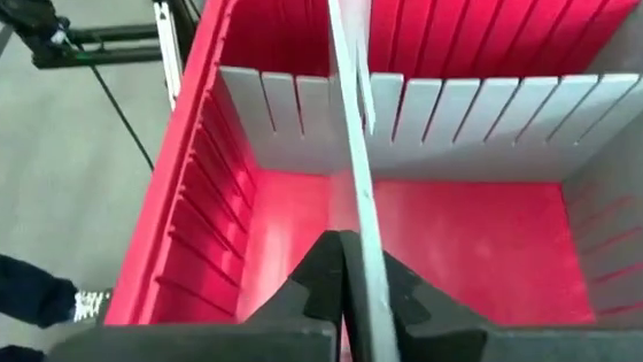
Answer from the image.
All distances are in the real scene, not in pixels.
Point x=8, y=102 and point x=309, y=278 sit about 6.2 feet from each other.
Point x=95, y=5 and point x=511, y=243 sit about 6.6 feet from each other.
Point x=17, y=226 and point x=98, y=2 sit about 3.6 feet from each other.
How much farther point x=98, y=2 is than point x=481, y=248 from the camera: 4.5 feet.
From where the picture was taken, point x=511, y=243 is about 1.0 feet away.
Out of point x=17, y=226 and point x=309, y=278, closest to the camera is point x=309, y=278.
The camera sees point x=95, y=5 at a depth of 5.5 feet.
